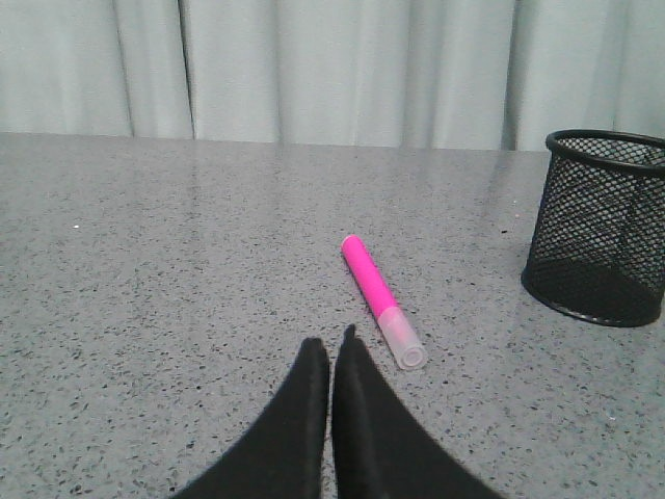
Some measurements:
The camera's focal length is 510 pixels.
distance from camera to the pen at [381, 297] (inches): 11.4
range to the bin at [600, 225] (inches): 11.3
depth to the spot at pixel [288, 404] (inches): 3.3
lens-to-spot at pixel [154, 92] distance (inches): 24.0
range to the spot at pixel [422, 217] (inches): 17.4
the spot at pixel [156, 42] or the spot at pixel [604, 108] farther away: spot at pixel [604, 108]
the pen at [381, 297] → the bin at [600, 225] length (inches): 5.0
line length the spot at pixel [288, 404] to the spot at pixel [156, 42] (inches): 23.1
